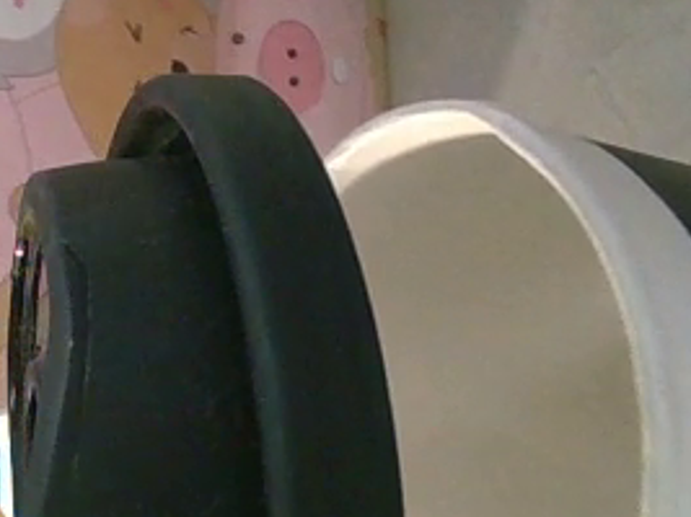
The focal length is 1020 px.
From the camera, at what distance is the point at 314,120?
318 millimetres

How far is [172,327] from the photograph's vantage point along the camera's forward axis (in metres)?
0.079

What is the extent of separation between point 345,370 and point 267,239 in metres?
0.012

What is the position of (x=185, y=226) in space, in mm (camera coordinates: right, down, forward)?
(-14, -3, 85)

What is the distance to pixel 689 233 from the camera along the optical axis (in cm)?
12.7

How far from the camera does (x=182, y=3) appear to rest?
300 millimetres

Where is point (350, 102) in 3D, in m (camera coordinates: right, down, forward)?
(0.001, -0.049, 0.329)

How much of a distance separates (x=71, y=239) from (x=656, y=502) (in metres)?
0.067

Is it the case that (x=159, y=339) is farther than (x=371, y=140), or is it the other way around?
(x=371, y=140)

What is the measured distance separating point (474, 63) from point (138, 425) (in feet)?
0.797

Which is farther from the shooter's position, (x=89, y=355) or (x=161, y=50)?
(x=161, y=50)

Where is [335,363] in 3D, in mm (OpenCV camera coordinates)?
(-1, 8, 74)

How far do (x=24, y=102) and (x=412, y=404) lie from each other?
0.147 meters

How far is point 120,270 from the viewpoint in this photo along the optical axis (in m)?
0.080

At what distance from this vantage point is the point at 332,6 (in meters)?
0.333

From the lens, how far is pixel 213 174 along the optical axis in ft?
0.268

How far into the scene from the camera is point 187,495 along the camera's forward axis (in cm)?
7.4

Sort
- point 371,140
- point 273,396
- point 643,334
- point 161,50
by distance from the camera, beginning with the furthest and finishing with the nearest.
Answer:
point 161,50
point 371,140
point 643,334
point 273,396

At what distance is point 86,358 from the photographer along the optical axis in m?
0.076

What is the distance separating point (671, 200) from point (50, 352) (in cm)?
8.3

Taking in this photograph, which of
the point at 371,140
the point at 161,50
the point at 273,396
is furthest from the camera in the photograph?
the point at 161,50

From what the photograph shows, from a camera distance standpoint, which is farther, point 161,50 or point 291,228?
point 161,50
